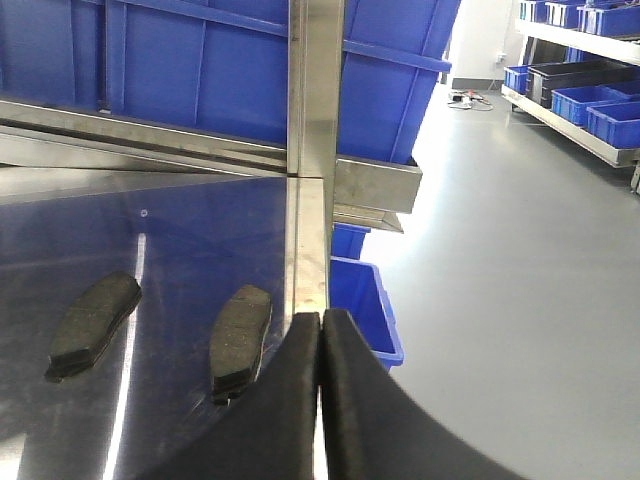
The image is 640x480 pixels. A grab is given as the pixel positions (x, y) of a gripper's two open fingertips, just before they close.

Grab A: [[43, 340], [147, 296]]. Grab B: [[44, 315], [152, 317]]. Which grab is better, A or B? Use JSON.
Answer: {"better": "B", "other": "slips"}

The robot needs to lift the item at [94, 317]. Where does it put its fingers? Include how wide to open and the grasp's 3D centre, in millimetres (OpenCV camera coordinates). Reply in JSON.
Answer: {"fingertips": [[56, 316], [136, 322]], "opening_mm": 58, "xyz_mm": [-163, 69, 365]}

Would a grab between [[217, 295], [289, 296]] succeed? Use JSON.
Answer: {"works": false, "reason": "slips"}

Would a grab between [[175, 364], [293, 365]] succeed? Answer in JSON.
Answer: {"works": true}

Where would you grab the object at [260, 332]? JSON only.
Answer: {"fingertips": [[200, 335], [280, 342]]}

